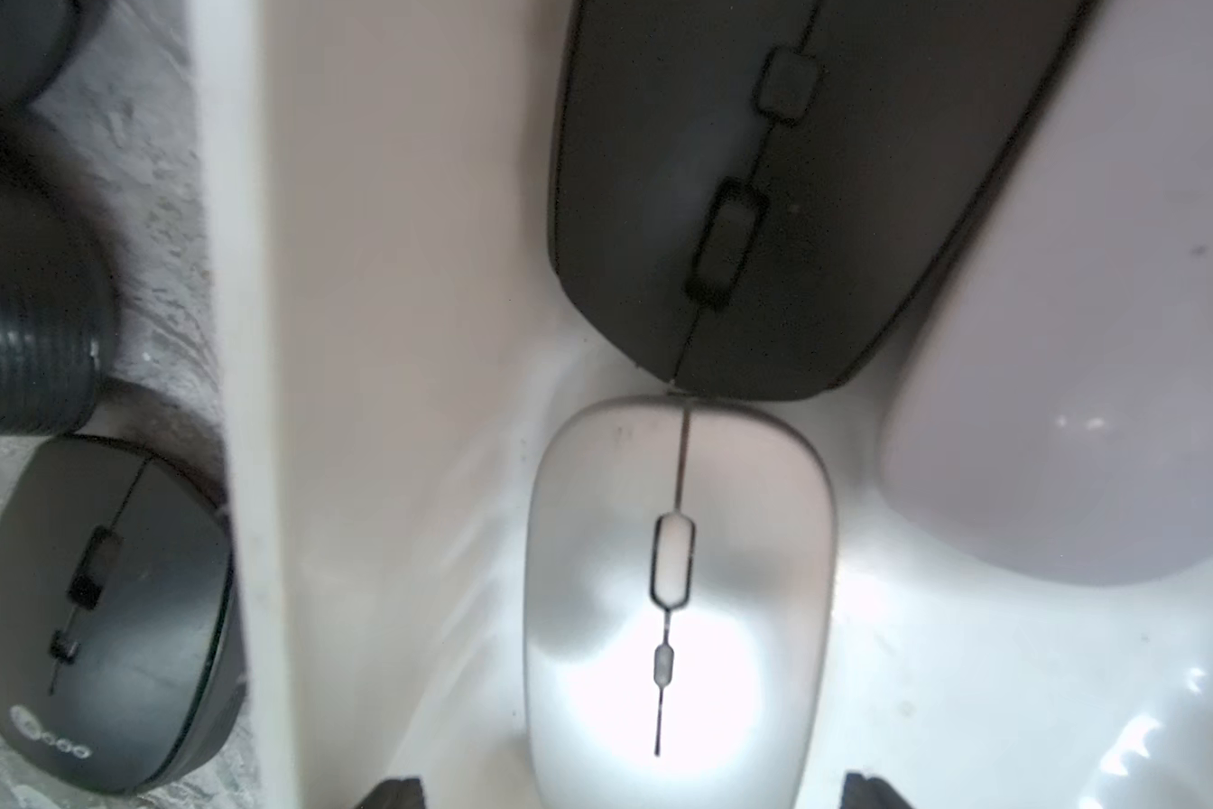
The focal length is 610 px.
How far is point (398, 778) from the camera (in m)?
0.090
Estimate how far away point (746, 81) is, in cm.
7.1
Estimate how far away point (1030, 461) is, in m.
0.092
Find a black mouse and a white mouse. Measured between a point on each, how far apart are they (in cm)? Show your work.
Black mouse: at (108, 658), depth ≈ 13.1 cm
White mouse: at (680, 523), depth ≈ 10.1 cm
Offset in the image plane ≈ 12.5 cm
Depth offset = 13.1 − 10.1 = 3.0 cm
Distance = √(offset in the image plane² + depth offset²) = √(12.5² + 3.0²) = 12.9 cm
